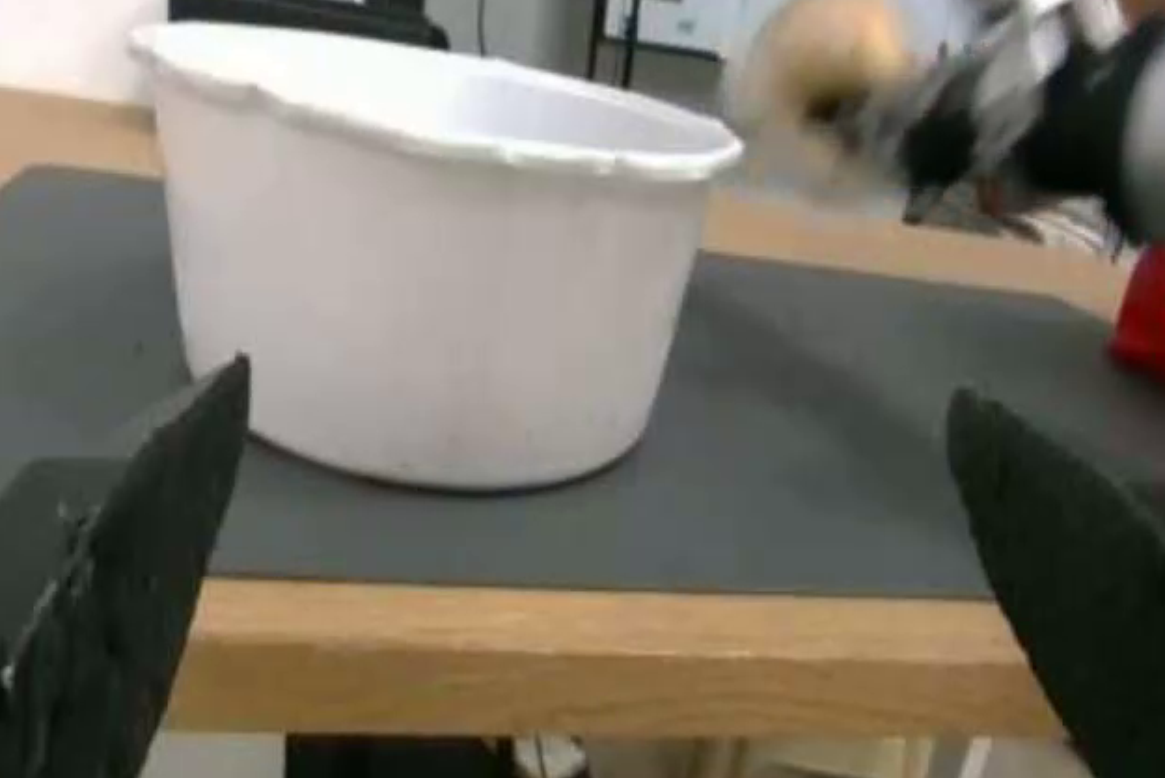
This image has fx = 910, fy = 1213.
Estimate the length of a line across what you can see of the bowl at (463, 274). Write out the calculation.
True size ≈ 18.3 cm
Edge pixels: (168, 225), (679, 310)
Size in pixels = √((679 - 168)² + (310 - 225)²) = 518 px
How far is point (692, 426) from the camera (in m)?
0.406
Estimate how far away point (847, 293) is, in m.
0.647
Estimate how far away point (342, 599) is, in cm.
27.1
